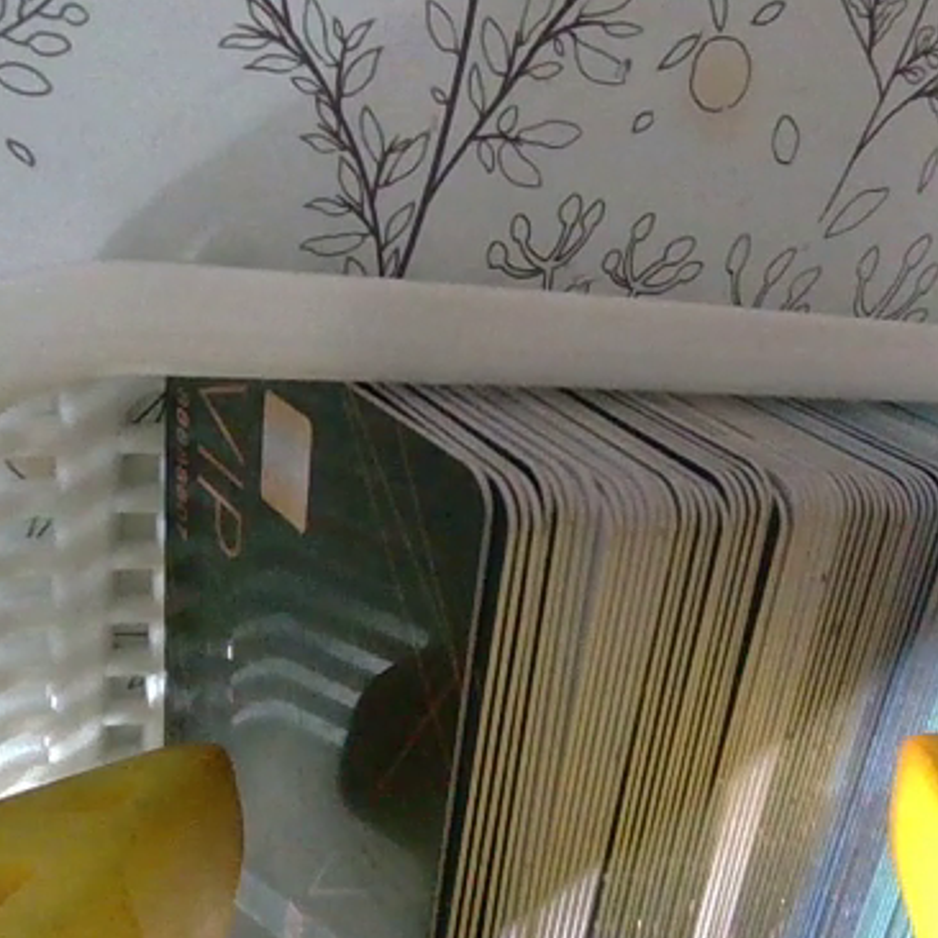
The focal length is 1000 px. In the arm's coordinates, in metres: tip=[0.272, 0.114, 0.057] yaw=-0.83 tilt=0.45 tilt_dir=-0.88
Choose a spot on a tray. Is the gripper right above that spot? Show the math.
Tray: pixel (501, 319)
Going straight down, the gripper lands at: (568, 788)
Error right in the image ≈ -0.002 m
Error up in the image ≈ 0.045 m
Image right, in the arm's axes = (cos(yaw), sin(yaw)) = (cos(-0.83), sin(-0.83)) = (0.675, -0.738)
Image up, in the arm's axes = (-sin(yaw), cos(yaw)) = (0.738, 0.675)
Move = error right · image right + error up · image up = -0.002 · (0.675, -0.738) + 0.045 · (0.738, 0.675) = (0.032, 0.032) m
Target = tip + move = (0.272, 0.114) + (0.032, 0.032) = (0.304, 0.146) m
Length of the move = √(0.032² + 0.032²) = 0.045 m
Lined up (within 0.02 m)? 0.045 ≥ 0.02, so no
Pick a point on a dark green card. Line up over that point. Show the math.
Dark green card: pixel (344, 616)
Going straight down, the gripper lands at: (568, 788)
Error right in the image ≈ -0.017 m
Error up in the image ≈ 0.021 m
Image right, in the arm's axes = (cos(yaw), sin(yaw)) = (cos(-0.83), sin(-0.83)) = (0.675, -0.738)
Image up, in the arm's axes = (-sin(yaw), cos(yaw)) = (0.738, 0.675)
Move = error right · image right + error up · image up = -0.017 · (0.675, -0.738) + 0.021 · (0.738, 0.675) = (0.004, 0.027) m
Target = tip + move = (0.272, 0.114) + (0.004, 0.027) = (0.276, 0.141) m
Length of the move = √(0.004² + 0.027²) = 0.027 m
Lined up to begin with (within 0.02 m)? 0.027 ≥ 0.02, so no
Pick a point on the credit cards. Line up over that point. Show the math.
Credit cards: pixel (754, 639)
Going straight down, the gripper lands at: (568, 788)
Error right in the image ≈ 0.012 m
Error up in the image ≈ 0.020 m
Image right, in the arm's axes = (cos(yaw), sin(yaw)) = (cos(-0.83), sin(-0.83)) = (0.675, -0.738)
Image up, in the arm's axes = (-sin(yaw), cos(yaw)) = (0.738, 0.675)
Move = error right · image right + error up · image up = 0.012 · (0.675, -0.738) + 0.020 · (0.738, 0.675) = (0.023, 0.005) m
Target = tip + move = (0.272, 0.114) + (0.023, 0.005) = (0.295, 0.119) m
Length of the move = √(0.023² + 0.005²) = 0.024 m
Lined up to begin with (within 0.02 m)? 0.024 ≥ 0.02, so no
